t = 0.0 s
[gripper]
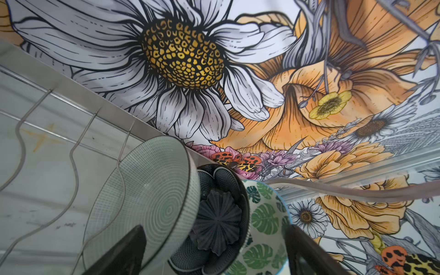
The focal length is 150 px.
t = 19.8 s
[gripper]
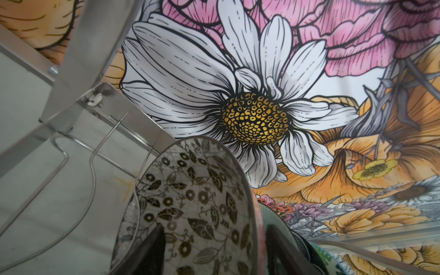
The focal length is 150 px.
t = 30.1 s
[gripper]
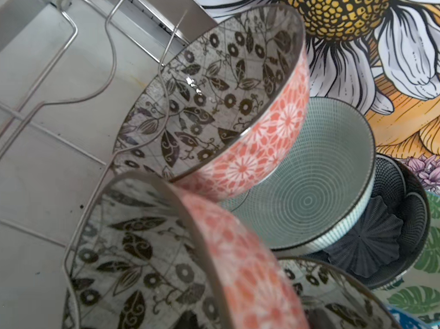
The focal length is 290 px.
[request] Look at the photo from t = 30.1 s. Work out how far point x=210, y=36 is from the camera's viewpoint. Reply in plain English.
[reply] The depth of point x=210, y=36 is 0.189m.
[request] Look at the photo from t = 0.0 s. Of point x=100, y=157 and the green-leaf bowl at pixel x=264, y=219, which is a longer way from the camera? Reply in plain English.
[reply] Seen from the camera, of point x=100, y=157 and the green-leaf bowl at pixel x=264, y=219 the further one is the green-leaf bowl at pixel x=264, y=219.
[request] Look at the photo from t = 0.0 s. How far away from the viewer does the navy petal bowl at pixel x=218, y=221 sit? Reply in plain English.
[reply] The picture puts the navy petal bowl at pixel x=218, y=221 at a depth of 0.206m.
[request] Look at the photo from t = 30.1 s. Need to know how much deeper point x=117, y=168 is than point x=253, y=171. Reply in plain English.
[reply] Behind point x=253, y=171, at a greater camera distance, sits point x=117, y=168, by 0.032m.
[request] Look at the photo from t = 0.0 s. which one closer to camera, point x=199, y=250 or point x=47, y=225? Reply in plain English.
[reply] Of point x=47, y=225 and point x=199, y=250, the one nearer the lens is point x=47, y=225.
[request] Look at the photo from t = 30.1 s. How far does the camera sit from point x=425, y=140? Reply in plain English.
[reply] In camera coordinates, point x=425, y=140 has a depth of 0.358m.
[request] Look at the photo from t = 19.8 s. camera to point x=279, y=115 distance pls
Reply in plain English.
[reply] The picture puts point x=279, y=115 at a depth of 0.214m.
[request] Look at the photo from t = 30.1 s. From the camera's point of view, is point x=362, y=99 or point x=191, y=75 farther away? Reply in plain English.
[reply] Between point x=191, y=75 and point x=362, y=99, the object deeper in the scene is point x=362, y=99.
